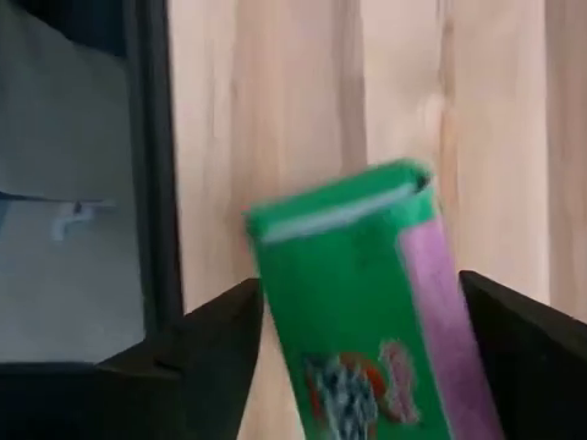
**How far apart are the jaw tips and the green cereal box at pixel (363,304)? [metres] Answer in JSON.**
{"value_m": 0.040}

